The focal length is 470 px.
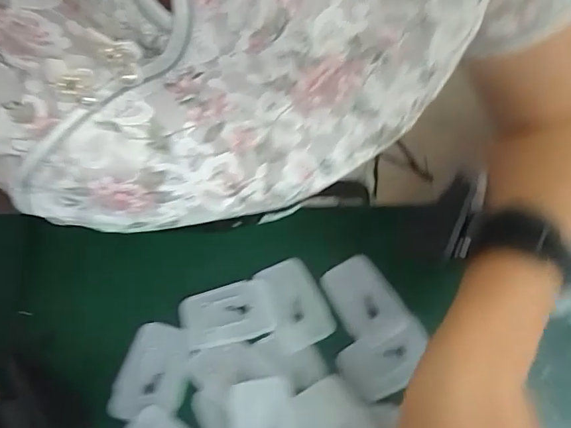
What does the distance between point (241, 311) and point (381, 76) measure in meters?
0.213

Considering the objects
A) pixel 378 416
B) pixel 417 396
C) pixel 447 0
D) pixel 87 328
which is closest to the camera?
pixel 447 0

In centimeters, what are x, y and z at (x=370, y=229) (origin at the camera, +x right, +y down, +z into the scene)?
(8.0, 1.5, 44.2)

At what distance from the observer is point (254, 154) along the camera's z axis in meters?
0.251

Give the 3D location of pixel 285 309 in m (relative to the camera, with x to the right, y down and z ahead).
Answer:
(0.000, 0.075, 0.366)

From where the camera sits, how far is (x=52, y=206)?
0.251m

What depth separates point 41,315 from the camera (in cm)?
38.1

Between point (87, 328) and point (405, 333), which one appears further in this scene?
point (87, 328)

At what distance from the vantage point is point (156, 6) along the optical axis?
7.11 inches

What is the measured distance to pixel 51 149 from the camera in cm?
21.7

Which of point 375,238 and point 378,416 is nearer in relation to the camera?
point 378,416

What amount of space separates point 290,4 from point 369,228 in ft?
0.916

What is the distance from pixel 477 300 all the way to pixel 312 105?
0.151 metres

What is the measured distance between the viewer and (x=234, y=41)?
0.197 meters

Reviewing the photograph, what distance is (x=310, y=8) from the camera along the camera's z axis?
198 millimetres

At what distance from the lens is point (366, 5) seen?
0.208 m

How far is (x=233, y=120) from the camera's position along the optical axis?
239mm

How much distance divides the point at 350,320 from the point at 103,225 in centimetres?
20.0

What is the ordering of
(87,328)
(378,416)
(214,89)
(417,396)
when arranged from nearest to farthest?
(214,89) → (417,396) → (378,416) → (87,328)

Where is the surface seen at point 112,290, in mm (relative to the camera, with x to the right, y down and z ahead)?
(-161, 71, 426)

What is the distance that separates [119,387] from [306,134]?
0.232m

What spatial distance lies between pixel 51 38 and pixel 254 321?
0.242 meters

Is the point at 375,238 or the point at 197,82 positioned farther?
the point at 375,238
